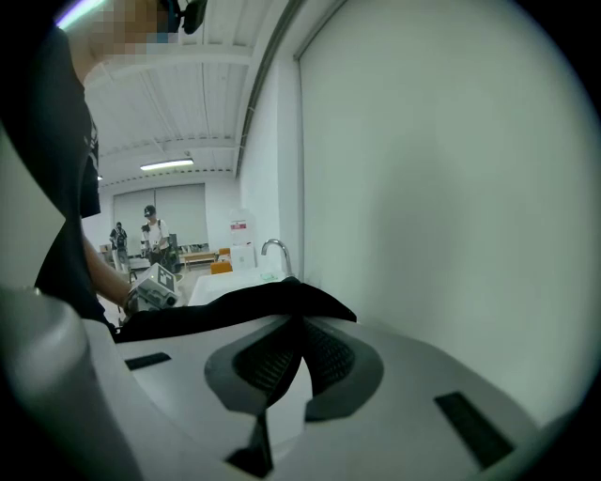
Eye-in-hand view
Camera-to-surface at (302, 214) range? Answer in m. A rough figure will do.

Maybe 0.84 m.

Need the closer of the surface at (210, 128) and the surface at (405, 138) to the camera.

The surface at (405, 138) is in front.

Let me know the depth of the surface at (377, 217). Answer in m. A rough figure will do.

Maybe 0.42 m.

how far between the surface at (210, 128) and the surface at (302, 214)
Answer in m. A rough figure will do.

Estimated: 2.57 m.

